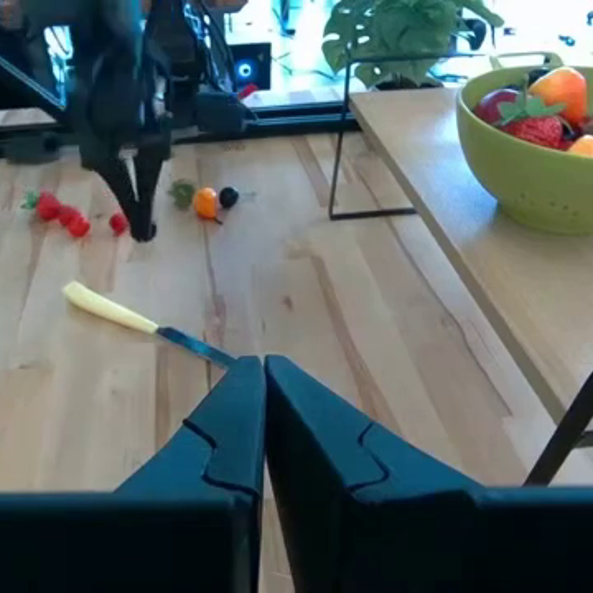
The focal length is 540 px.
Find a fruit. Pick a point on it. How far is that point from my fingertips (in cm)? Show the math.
Where the fingertips would meet: at (272, 386), depth ≈ 10.9 cm
Fruit: at (559, 88), depth ≈ 32.2 cm
Forward = object depth − fingertip depth = 32.2 − 10.9 = 21.3 cm
Right of the fingertips ≈ 19.5 cm
Down from the fingertips ≈ -14.4 cm
Total distance = √(forward² + right² + down²) = √(21.3² + 19.5² + (-14.4)²) = 32.3 cm
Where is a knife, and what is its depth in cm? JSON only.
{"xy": [86, 298], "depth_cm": 51.5}
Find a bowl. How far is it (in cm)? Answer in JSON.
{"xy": [570, 195], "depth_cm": 28.8}
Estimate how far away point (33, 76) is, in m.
0.775
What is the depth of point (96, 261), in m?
0.578
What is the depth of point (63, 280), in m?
0.555
